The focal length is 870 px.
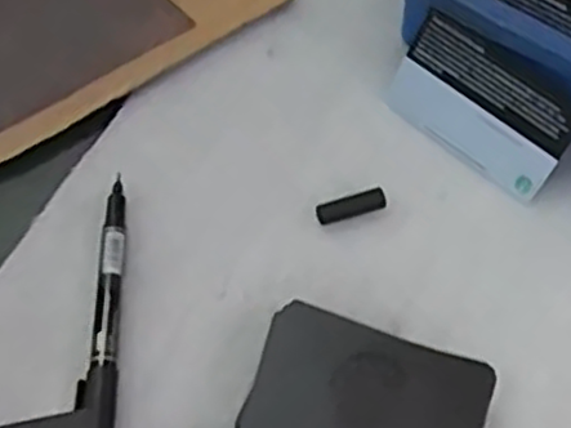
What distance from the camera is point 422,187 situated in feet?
1.280

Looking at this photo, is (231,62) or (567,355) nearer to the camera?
(567,355)

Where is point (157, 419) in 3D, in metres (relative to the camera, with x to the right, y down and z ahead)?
(-0.049, 0.079, 0.337)

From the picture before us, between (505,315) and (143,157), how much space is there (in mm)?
174

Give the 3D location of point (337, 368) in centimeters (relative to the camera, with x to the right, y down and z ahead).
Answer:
(2.0, 5.9, 33.4)

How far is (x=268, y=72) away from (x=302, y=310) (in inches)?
5.20

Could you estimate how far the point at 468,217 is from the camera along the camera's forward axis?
1.266ft

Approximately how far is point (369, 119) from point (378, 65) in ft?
0.098

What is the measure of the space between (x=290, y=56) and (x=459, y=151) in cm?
9.5

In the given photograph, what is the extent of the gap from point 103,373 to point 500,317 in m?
0.166

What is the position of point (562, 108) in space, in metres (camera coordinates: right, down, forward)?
(0.119, -0.045, 0.368)

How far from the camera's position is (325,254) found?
376 mm

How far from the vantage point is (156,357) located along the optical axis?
35.1 centimetres

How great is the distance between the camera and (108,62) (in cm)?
42.1

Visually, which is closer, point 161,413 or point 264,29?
point 161,413

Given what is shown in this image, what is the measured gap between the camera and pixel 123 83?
40.9 centimetres

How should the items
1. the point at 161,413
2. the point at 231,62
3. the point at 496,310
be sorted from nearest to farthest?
1. the point at 161,413
2. the point at 496,310
3. the point at 231,62

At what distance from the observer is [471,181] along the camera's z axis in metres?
0.393

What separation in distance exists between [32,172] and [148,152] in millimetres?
52

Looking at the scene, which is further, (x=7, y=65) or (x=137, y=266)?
(x=7, y=65)

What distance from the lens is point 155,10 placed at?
412mm

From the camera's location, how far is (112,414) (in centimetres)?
33.8

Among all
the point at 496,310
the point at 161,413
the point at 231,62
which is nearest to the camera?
the point at 161,413
